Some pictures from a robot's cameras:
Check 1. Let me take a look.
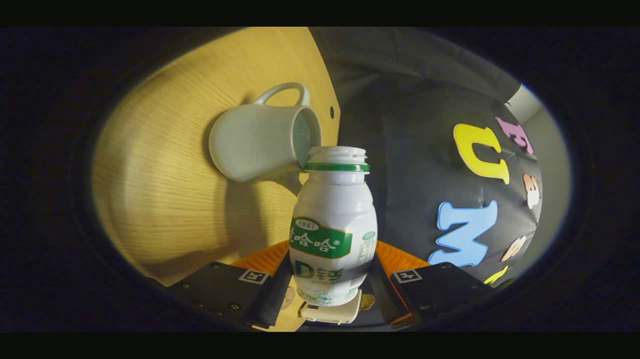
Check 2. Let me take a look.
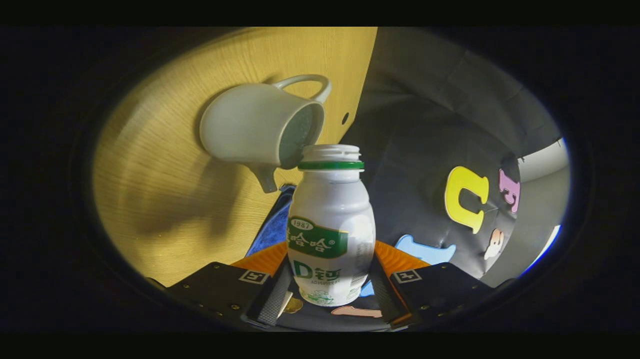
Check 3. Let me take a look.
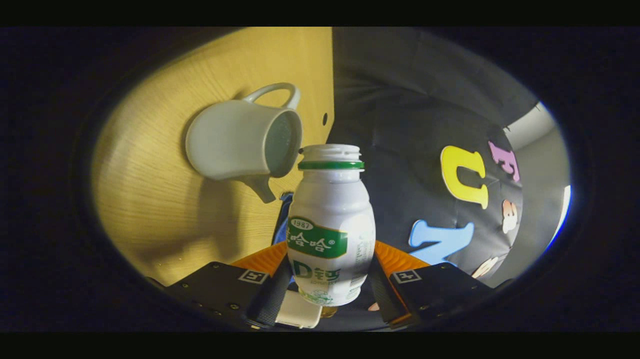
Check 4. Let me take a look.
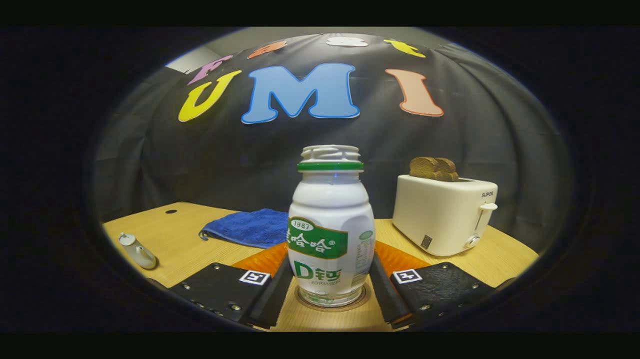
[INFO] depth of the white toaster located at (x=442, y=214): 19 centimetres.
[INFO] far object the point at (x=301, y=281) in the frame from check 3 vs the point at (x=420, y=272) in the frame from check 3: The point at (x=301, y=281) in the frame from check 3.
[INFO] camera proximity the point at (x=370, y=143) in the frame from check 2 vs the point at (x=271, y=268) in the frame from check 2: The point at (x=271, y=268) in the frame from check 2.
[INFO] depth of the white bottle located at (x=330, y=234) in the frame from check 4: 8 centimetres.
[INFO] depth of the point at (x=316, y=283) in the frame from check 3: 9 centimetres.
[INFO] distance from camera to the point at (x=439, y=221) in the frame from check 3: 46 centimetres.
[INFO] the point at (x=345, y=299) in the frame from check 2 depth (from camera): 10 centimetres.
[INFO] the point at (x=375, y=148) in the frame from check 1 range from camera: 52 centimetres.
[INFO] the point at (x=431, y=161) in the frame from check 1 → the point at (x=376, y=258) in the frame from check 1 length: 56 centimetres.
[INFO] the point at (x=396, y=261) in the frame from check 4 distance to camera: 9 centimetres.
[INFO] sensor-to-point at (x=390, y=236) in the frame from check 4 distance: 31 centimetres.
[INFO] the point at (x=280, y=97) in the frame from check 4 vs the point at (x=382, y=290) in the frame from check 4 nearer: The point at (x=382, y=290) in the frame from check 4.
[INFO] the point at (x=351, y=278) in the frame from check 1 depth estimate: 9 centimetres.
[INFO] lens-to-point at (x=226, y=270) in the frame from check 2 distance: 7 centimetres.
